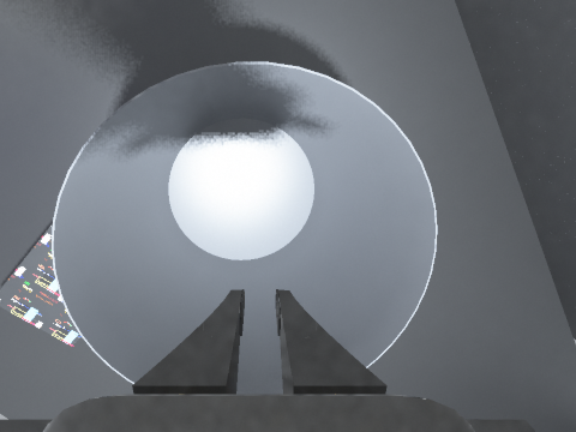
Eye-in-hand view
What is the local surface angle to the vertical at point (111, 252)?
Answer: ~4°
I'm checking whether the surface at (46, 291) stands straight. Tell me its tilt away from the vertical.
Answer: ~90°
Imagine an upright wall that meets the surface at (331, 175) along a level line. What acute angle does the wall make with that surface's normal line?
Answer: ~75°
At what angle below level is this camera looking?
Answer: ~69°
